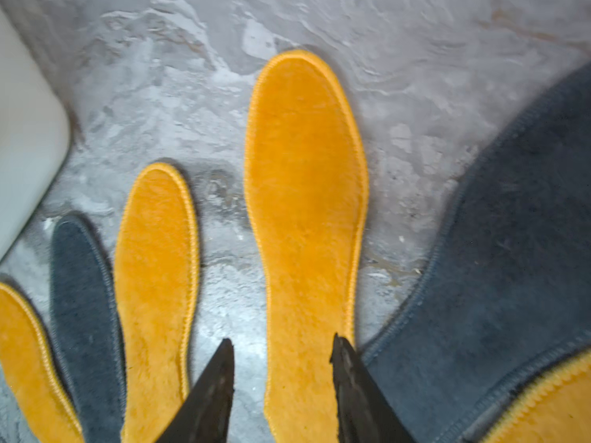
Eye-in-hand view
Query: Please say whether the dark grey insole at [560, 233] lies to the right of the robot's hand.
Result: yes
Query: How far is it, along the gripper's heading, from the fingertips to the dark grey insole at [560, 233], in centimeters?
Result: 4.4
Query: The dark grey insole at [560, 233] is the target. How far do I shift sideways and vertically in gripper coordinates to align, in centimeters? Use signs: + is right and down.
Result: [12.8, -2.1]
